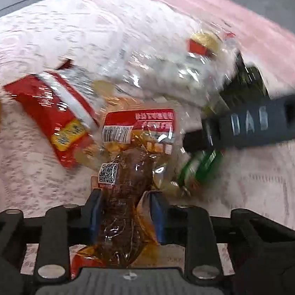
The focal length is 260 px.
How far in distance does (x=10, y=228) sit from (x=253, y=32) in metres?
0.41

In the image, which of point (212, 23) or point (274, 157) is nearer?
point (274, 157)

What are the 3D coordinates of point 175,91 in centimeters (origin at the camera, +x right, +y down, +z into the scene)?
(2.8, -5.6, 25.8)

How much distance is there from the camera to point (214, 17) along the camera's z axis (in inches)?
14.93

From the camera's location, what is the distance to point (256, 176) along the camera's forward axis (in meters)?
0.22

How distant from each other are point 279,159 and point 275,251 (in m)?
0.19

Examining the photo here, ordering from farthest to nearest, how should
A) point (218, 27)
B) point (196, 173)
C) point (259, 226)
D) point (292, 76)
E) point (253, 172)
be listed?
point (218, 27)
point (292, 76)
point (253, 172)
point (196, 173)
point (259, 226)

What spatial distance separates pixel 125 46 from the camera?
0.32 metres

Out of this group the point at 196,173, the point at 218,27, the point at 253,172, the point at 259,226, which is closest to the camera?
the point at 259,226

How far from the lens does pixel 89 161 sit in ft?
0.68

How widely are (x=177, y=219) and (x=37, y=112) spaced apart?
18.8 cm

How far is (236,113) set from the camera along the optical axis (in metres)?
0.14

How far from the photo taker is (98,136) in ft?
0.73

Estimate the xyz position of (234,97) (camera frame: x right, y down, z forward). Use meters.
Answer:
(0.085, -0.047, 0.241)

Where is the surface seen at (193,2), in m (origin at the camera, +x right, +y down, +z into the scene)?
(0.085, -0.253, 0.410)

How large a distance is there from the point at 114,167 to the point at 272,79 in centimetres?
24.5

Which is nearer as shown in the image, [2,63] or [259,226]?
[259,226]

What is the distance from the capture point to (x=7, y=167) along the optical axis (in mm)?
217

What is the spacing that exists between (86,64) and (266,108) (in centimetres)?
23.9

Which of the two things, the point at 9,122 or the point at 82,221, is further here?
the point at 9,122

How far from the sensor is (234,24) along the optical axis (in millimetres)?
368

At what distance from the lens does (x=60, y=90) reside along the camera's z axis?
239 mm

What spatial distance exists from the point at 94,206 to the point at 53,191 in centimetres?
10.6
